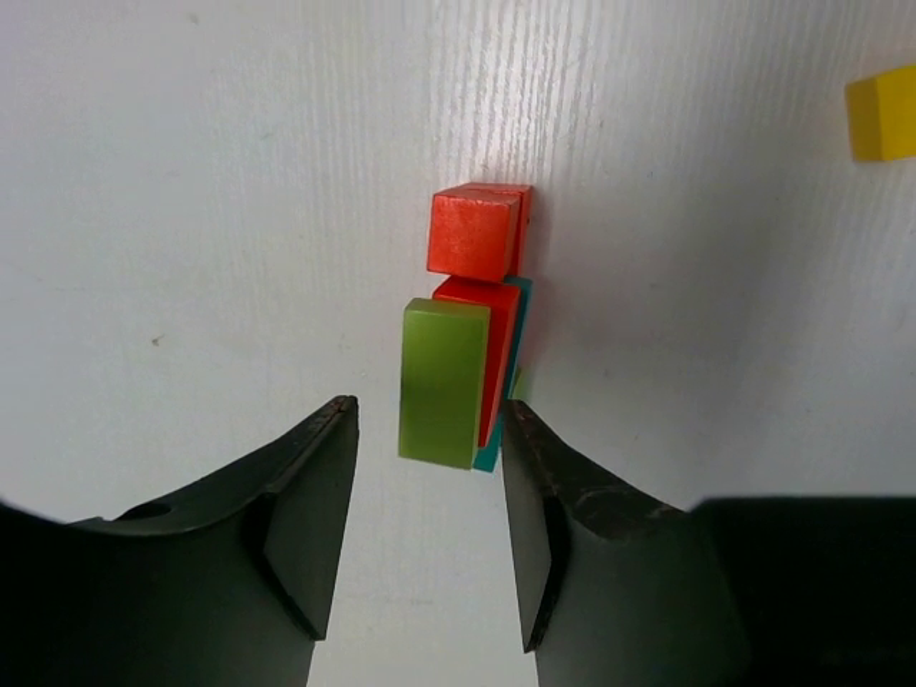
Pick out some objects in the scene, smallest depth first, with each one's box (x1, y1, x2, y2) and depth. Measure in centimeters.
1. yellow block: [846, 66, 916, 162], 15.7 cm
2. green block: [399, 298, 489, 469], 16.4 cm
3. red block: [432, 278, 521, 447], 17.3 cm
4. red block: [427, 189, 521, 283], 17.4 cm
5. red block: [454, 182, 534, 276], 19.5 cm
6. teal block: [474, 276, 532, 472], 21.6 cm

